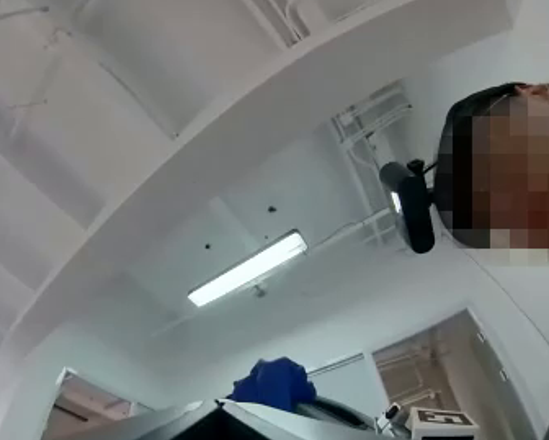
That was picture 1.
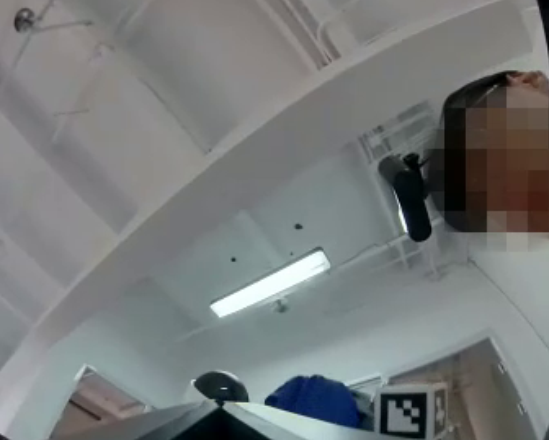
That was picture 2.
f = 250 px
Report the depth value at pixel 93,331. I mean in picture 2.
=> About 2.15 meters
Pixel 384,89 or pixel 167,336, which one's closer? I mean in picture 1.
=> Pixel 384,89
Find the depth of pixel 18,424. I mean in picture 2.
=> About 0.90 meters
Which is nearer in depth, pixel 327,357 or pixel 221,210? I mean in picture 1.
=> Pixel 327,357
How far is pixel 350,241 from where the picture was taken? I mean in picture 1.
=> About 2.99 meters
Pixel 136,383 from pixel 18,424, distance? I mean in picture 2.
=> About 1.42 meters
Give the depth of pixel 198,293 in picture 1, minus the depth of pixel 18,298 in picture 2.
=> -0.42 meters
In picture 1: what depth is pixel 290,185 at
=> About 2.65 meters
